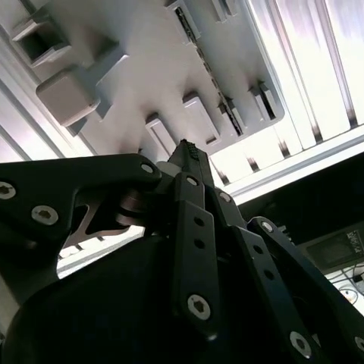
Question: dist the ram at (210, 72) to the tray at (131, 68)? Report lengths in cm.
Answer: around 8.1 cm

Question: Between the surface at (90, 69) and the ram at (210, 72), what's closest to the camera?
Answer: the surface at (90, 69)

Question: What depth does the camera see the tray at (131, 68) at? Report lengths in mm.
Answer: around 301 mm

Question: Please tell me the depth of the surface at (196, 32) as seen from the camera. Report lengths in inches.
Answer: around 10.5 in

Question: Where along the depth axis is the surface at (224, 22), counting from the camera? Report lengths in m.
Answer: around 0.282 m

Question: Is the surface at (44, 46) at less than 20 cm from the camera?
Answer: no

